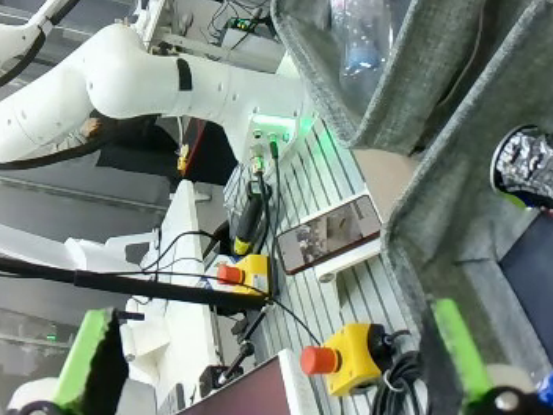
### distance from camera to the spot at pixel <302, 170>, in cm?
roughly 100.4 cm

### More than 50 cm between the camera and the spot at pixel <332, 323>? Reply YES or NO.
YES

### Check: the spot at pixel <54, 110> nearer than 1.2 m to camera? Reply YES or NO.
YES

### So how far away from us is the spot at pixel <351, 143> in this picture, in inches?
roughly 17.9 in

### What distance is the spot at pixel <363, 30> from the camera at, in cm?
roughly 58.0 cm

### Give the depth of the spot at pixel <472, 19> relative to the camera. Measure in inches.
roughly 15.2 in

